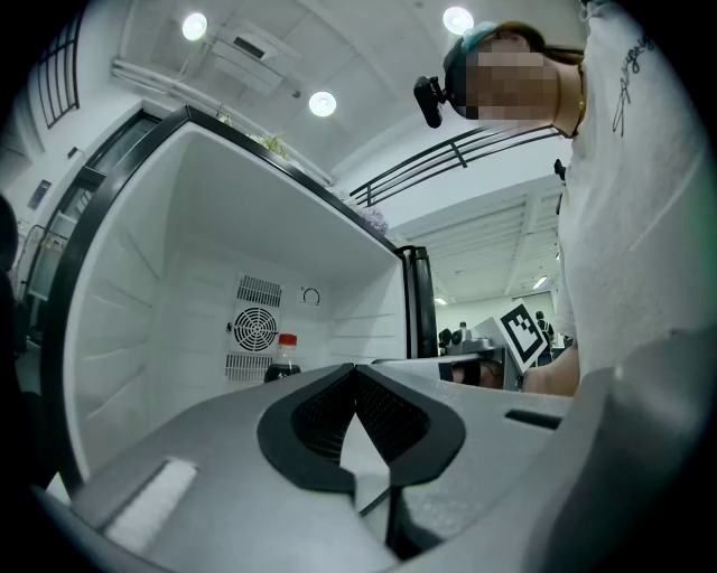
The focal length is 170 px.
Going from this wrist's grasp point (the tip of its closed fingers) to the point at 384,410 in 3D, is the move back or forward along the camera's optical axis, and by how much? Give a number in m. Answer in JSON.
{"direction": "back", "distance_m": 0.033}

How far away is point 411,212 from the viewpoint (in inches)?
82.19

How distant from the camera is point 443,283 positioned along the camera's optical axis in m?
4.100

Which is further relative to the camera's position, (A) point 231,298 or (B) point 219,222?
(A) point 231,298

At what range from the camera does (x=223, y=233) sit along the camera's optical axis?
238 mm

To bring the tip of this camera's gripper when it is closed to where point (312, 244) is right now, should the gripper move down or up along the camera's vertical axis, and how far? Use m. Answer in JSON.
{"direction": "up", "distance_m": 0.121}

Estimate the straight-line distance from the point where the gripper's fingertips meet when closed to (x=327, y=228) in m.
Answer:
0.197

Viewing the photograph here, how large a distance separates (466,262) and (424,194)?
1.903m

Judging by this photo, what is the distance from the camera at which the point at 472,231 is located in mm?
2269

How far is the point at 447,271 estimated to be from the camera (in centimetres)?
350.5

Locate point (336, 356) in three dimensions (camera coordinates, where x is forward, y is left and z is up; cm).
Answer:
(37.4, 4.9, -16.9)

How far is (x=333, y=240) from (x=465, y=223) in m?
2.584

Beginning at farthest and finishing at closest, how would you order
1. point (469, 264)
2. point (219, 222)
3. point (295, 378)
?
point (469, 264), point (219, 222), point (295, 378)

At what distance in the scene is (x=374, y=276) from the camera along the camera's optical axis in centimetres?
36.3

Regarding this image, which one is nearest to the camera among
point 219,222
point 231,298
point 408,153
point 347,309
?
point 219,222

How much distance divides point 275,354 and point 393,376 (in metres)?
0.302

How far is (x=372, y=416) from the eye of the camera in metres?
0.087

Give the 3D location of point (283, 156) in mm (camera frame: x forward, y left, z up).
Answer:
(178, 95, 167)

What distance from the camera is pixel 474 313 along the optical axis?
15.820ft

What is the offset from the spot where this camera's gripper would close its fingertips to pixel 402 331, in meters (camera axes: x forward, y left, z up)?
(0.181, -0.073, -0.032)

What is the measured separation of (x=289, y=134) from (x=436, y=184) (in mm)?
3173

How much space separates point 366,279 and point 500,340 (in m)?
0.278

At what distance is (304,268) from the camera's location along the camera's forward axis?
368 millimetres

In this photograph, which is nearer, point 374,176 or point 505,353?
point 505,353

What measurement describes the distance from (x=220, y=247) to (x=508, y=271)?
487.7 centimetres

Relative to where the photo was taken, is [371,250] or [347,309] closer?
[371,250]

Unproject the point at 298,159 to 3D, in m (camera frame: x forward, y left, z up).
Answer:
(3.183, 1.326, 2.809)
